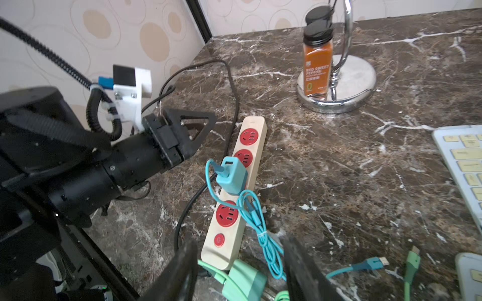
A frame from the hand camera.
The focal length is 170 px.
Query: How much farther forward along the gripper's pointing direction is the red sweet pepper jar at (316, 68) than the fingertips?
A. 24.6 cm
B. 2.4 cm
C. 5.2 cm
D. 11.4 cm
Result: A. 24.6 cm
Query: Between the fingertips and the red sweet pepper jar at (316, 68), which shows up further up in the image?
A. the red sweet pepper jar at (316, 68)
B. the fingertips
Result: A. the red sweet pepper jar at (316, 68)
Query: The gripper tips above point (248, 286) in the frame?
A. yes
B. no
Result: A. yes
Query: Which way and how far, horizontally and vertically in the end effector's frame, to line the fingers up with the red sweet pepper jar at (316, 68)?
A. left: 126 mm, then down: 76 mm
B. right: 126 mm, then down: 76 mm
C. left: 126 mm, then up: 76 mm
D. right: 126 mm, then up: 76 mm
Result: D. right: 126 mm, then up: 76 mm
